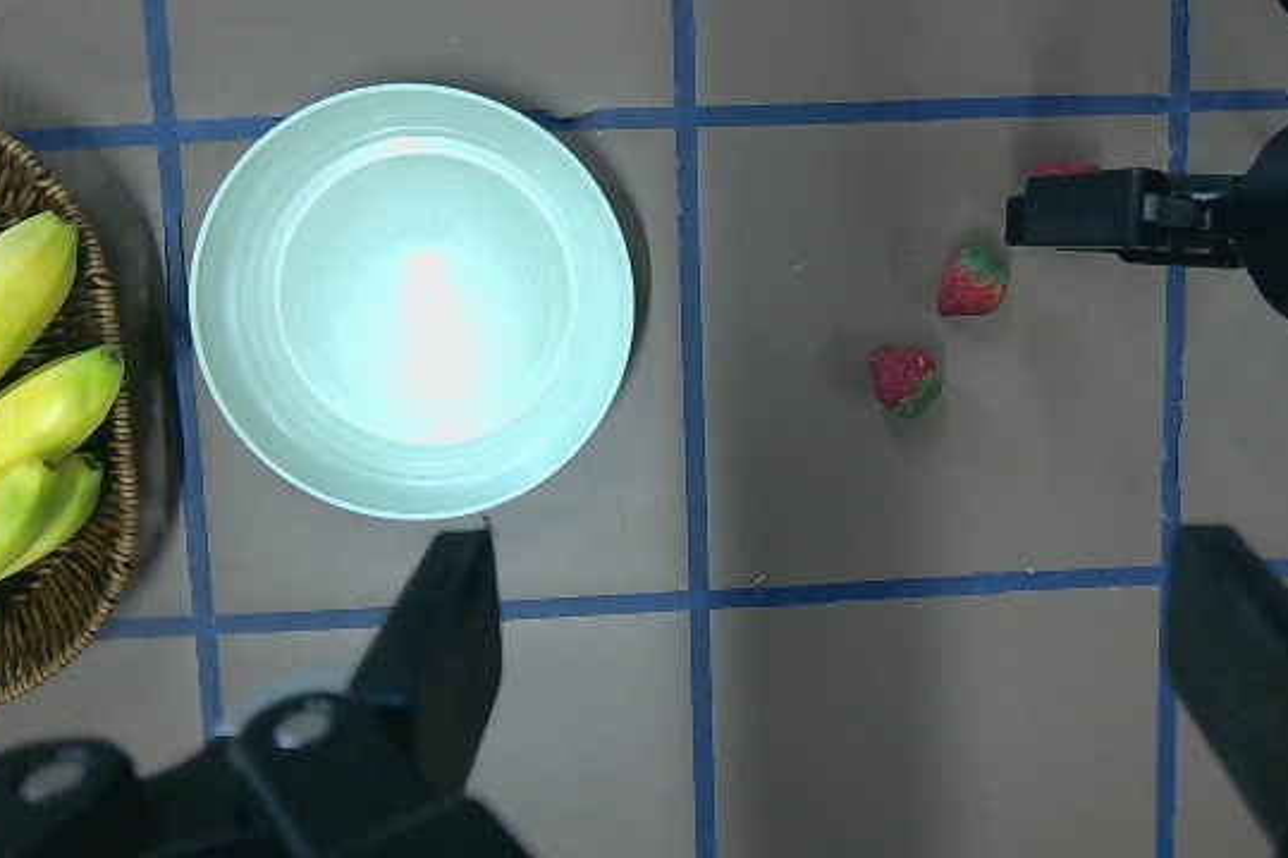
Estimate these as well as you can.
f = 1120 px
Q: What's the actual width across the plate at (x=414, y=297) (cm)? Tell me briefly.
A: About 19.4 cm, judging by the image.
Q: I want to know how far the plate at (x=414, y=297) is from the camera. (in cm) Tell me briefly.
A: It's 51.8 cm away.
